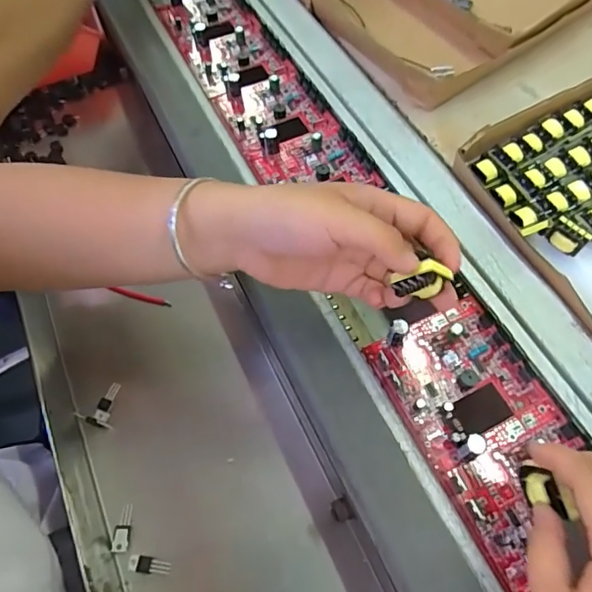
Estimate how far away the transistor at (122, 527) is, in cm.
32.5
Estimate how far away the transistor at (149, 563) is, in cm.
31.5
